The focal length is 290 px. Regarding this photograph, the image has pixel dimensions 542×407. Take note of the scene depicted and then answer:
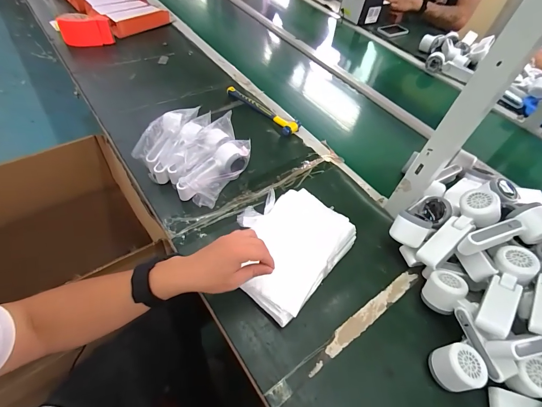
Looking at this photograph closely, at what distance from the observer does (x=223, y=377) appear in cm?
97.7

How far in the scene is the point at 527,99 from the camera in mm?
977

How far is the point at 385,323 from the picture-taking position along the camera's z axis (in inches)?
19.54

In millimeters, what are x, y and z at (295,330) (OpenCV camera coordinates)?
(39, 205, 472)

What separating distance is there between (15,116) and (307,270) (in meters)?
2.107

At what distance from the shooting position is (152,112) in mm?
767

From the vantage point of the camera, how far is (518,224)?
1.558ft

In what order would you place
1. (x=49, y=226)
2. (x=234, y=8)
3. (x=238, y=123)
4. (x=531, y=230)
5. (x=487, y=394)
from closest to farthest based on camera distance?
1. (x=487, y=394)
2. (x=531, y=230)
3. (x=238, y=123)
4. (x=49, y=226)
5. (x=234, y=8)

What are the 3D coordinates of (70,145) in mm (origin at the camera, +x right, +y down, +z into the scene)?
(-550, -159, 802)

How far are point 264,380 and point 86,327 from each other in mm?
252

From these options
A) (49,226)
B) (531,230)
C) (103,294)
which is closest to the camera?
(103,294)

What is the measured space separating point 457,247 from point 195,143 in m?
0.529

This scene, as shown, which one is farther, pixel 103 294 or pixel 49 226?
pixel 49 226

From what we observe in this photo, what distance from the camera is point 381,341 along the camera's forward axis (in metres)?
0.478

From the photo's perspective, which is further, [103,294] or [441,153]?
[441,153]

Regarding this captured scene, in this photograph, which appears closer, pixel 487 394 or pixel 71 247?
pixel 487 394

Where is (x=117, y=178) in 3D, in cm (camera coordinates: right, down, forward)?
(-45.6, -7.5, 87.2)

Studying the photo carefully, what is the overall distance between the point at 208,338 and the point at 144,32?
112.1cm

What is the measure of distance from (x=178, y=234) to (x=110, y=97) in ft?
1.616

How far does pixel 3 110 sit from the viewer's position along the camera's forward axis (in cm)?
175.4

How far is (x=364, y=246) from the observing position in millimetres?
584

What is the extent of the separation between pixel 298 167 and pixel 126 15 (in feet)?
2.670

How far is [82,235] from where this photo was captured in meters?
1.068
